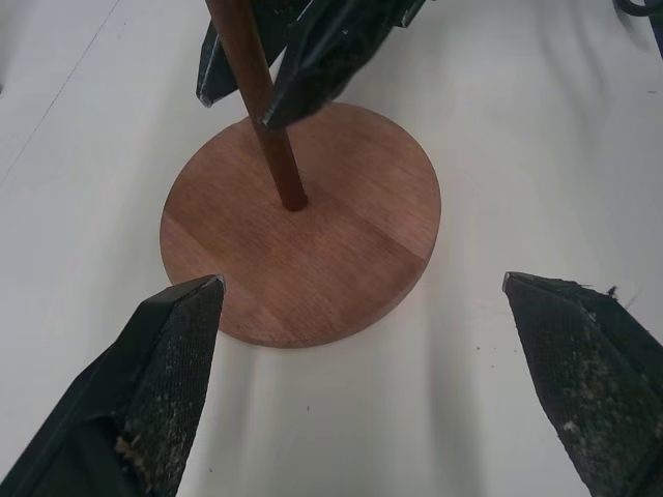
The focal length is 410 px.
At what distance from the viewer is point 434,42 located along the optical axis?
0.840 ft

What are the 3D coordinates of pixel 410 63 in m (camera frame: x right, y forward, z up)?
(0.049, 0.250, 0.115)

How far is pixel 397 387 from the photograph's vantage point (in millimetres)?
165

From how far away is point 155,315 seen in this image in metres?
0.073

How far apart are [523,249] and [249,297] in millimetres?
125

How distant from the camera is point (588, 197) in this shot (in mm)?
191

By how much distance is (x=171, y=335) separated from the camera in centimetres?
7.1

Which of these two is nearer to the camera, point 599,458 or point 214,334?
point 599,458

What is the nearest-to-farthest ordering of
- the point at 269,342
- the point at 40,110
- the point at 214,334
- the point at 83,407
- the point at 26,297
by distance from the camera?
the point at 83,407 → the point at 214,334 → the point at 269,342 → the point at 26,297 → the point at 40,110

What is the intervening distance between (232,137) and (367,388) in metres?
0.152

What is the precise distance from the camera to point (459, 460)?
15.0 centimetres

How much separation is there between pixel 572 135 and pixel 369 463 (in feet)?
0.614

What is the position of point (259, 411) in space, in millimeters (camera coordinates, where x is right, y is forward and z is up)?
(-30, 168, -67)

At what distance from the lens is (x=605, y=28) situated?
9.51 inches

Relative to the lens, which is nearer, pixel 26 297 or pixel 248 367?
pixel 248 367

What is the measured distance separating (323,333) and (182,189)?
0.365ft

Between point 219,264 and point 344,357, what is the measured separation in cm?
7.2

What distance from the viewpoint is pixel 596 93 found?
0.721 feet

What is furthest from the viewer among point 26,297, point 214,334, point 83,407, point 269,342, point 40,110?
point 40,110

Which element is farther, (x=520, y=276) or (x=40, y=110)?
(x=40, y=110)

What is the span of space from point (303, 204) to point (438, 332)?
0.085 meters

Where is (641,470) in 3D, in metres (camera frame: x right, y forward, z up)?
(0.047, 0.061, -0.033)

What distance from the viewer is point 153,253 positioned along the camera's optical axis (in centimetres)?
21.3
